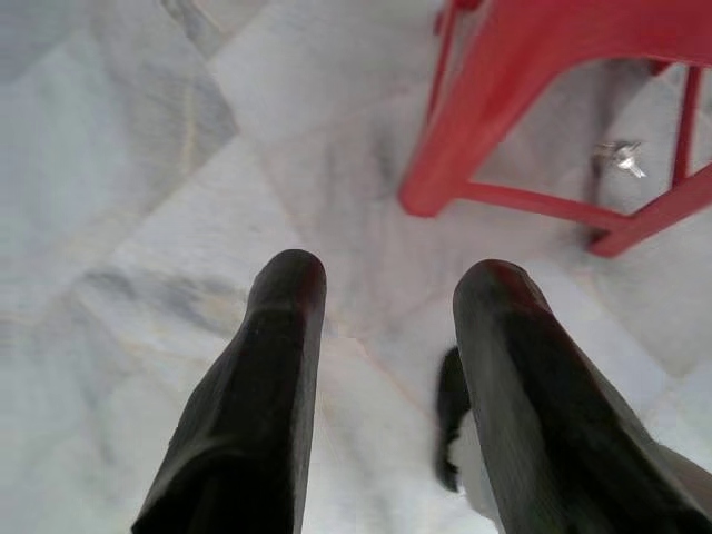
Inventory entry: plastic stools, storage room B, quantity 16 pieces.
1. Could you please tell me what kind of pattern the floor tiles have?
The tiles have a marble-like pattern, with grey streaks and patches on a pale surface.
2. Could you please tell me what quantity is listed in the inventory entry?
The listed quantity is 16 pieces.
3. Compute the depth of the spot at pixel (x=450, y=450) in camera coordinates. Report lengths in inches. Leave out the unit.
24.2
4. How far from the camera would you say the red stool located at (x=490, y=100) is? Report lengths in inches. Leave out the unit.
14.1
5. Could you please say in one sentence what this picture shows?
Two dark gripper fingers point toward a pale tiled floor, with the legs of a red stool nearby and a small shiny metal object on the floor.
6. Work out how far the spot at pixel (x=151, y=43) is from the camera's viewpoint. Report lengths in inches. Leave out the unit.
28.1
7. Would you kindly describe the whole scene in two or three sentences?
The view looks down at a light, marble-like tiled floor, with two dark gripper fingers reaching in from the bottom. Part of a red stool stands at the upper right, and a small silvery object that looks like keys lies on the floor between its legs. Near the right finger, part of what looks like a dark shoe can be seen.
